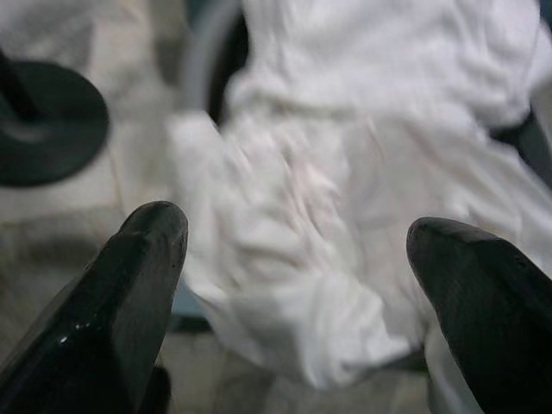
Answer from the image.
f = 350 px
At what distance from the camera does the blurred white cloth located at (x=310, y=233) appear?
18.8 centimeters
For this image, determine the depth of point (x=348, y=27).
24.0 centimeters
Compute the depth of point (x=429, y=67) in camera coordinates.
23.4 centimeters
Find the distance between point (x=248, y=32) and the camera.
26.0 centimeters
